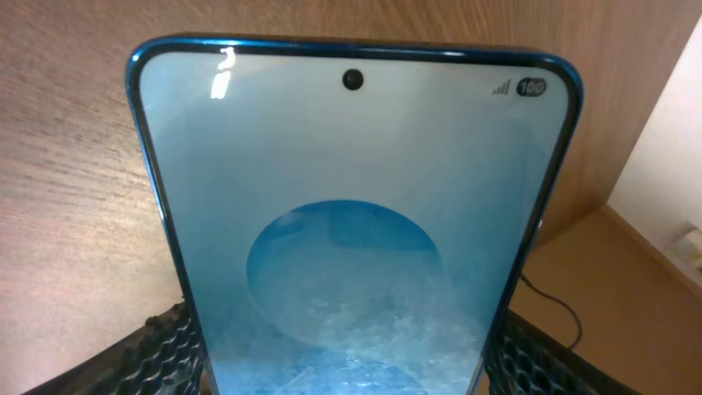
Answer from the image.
pixel <485, 166> depth from viewpoint = 6.4cm
true distance pixel <131, 37> to pixel <500, 297> = 14.8cm
estimated depth of pixel <109, 120> = 14.8cm
pixel <131, 37> depth value = 12.9cm
distance pixel <485, 166> to pixel <109, 120> = 15.4cm
nearer of pixel <235, 119> and pixel <65, 58> = pixel <235, 119>
camera range to pixel <500, 297> = 7.9cm
est. distance pixel <235, 119> to pixel <132, 345> = 4.8cm
